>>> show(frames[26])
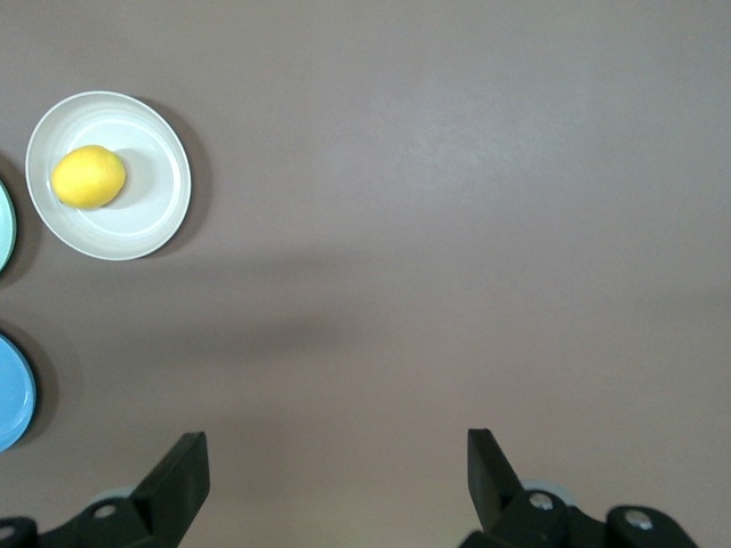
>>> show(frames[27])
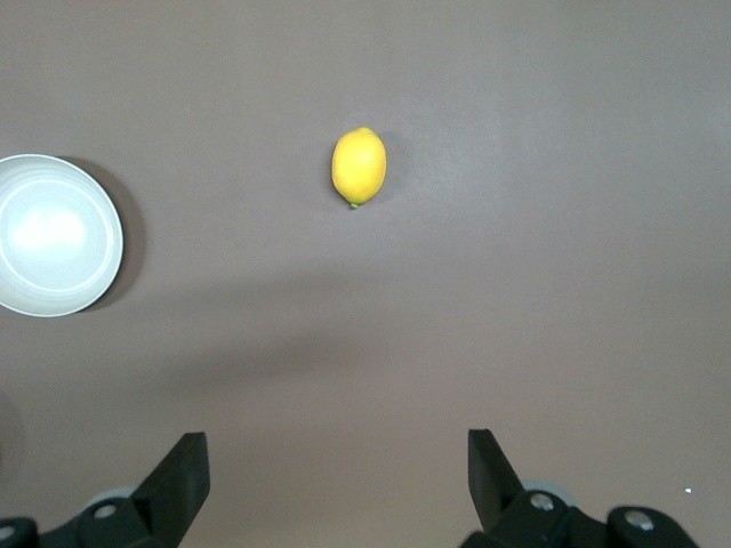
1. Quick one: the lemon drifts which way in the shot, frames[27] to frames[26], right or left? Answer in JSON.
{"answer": "left"}
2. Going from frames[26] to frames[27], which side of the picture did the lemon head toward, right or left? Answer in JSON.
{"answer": "right"}
